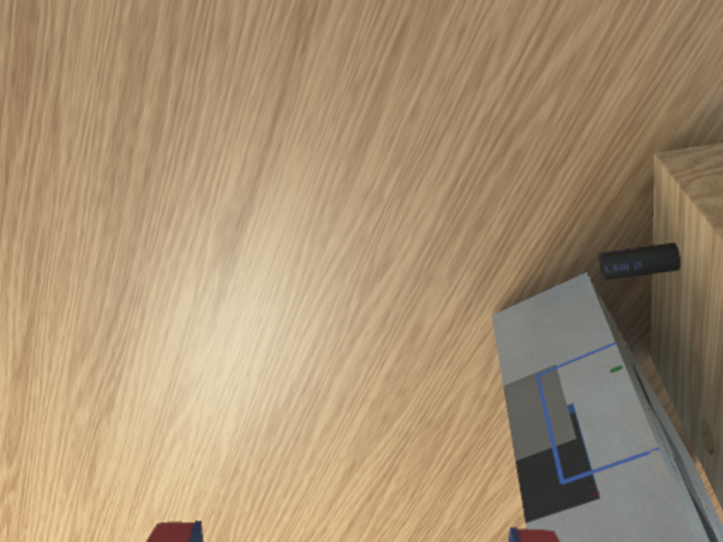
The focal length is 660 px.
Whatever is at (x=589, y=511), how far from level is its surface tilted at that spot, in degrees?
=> 90°
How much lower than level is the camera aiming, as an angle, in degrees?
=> 58°
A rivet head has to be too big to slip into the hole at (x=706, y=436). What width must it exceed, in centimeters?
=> 1.1 centimetres
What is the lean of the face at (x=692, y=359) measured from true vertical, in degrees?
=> 3°
